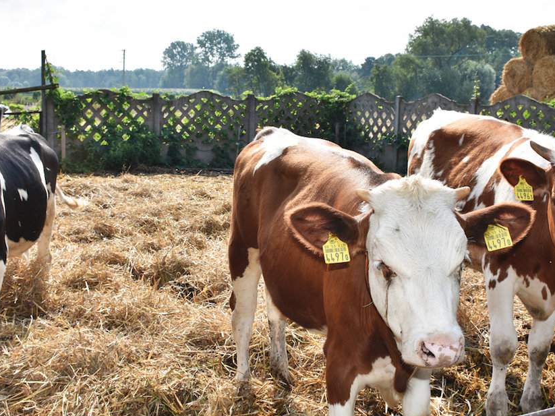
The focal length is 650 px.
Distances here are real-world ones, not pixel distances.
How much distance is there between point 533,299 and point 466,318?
112 cm

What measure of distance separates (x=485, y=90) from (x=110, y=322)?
5999 cm

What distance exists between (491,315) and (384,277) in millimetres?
1681

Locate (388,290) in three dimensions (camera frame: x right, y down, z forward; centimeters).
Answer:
(41, 31, 241)

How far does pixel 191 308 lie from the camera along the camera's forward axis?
4.89m

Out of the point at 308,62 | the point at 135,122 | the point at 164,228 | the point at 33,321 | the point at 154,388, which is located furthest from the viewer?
the point at 308,62

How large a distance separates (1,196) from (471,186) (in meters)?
3.34

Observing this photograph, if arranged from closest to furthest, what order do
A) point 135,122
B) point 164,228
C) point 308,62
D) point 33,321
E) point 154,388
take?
point 154,388 < point 33,321 < point 164,228 < point 135,122 < point 308,62

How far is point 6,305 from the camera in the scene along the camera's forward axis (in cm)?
495

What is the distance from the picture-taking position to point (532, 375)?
382 centimetres

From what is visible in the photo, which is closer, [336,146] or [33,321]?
[336,146]

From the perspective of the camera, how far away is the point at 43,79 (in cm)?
1307

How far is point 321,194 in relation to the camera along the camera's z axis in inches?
125

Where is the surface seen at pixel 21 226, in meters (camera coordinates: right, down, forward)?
(-2.06, 0.15, 5.13)

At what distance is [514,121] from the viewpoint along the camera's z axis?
446 inches

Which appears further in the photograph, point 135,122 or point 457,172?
point 135,122

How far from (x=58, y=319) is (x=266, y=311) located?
153cm

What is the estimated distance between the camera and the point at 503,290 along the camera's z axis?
12.5ft

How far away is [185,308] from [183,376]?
1.14 meters

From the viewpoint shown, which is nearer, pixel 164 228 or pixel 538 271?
pixel 538 271

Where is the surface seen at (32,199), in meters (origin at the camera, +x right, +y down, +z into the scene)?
(-2.05, -0.07, 5.34)

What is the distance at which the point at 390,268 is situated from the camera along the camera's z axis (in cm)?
241

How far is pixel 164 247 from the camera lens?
6.65 metres
